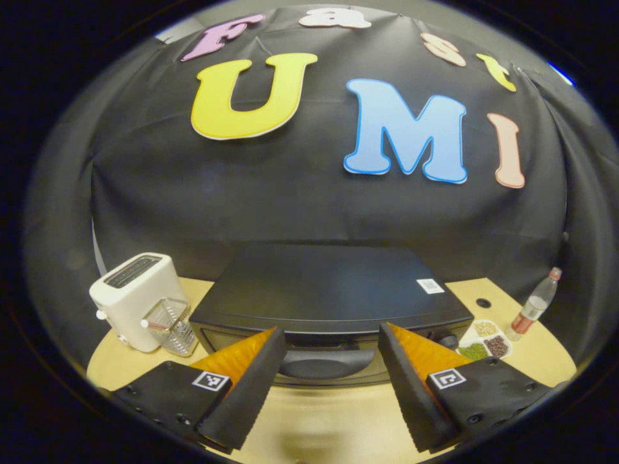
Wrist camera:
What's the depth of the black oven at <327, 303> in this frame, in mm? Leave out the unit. 224
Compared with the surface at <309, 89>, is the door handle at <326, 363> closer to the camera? yes
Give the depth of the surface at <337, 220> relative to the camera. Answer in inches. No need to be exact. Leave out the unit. 20
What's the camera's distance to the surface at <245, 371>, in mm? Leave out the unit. 77
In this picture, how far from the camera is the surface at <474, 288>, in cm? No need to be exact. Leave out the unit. 50
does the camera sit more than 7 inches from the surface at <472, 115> yes
